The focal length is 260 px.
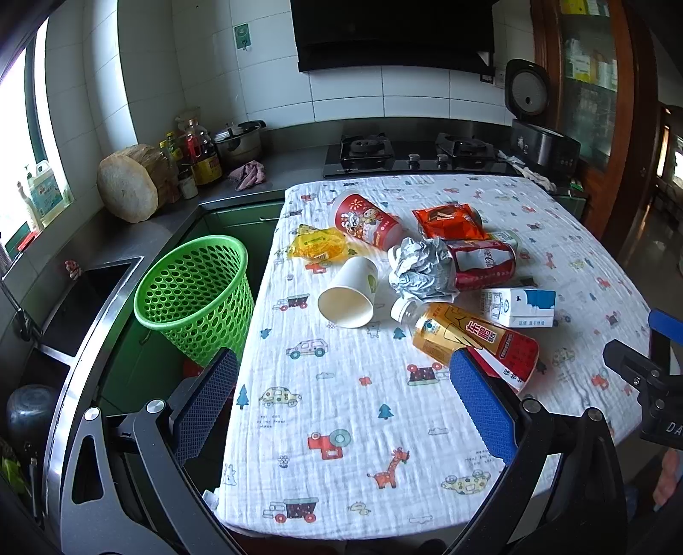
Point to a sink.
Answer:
(86, 299)

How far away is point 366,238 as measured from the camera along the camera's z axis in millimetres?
449

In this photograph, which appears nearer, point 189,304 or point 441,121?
point 189,304

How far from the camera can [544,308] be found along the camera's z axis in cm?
22.3

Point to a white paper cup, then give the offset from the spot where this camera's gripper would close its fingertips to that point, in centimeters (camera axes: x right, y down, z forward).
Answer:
(350, 295), offset (0.8, -1.0, 19.8)

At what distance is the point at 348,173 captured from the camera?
804mm

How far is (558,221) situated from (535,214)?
71 mm

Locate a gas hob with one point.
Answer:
(410, 154)

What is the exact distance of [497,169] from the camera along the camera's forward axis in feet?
2.614

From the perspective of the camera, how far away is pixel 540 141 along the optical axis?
0.689m

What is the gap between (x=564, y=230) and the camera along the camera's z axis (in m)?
0.466

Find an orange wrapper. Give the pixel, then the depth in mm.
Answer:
(448, 222), 362 mm

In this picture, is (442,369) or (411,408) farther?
(442,369)

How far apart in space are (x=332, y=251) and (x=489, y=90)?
123.7 centimetres

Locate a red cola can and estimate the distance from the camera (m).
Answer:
[483, 263], 0.307 m

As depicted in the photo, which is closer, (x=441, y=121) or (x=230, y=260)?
(x=230, y=260)

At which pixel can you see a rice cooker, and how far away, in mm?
(538,128), 695 mm

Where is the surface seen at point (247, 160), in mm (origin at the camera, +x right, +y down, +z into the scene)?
(-418, -497, 1006)

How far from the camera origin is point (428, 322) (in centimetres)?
27.1

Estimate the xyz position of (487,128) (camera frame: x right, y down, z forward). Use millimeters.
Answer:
(727, -747, 1043)

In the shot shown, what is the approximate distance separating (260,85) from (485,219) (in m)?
1.117

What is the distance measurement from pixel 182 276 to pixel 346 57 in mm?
1049

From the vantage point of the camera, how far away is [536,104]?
0.765 meters
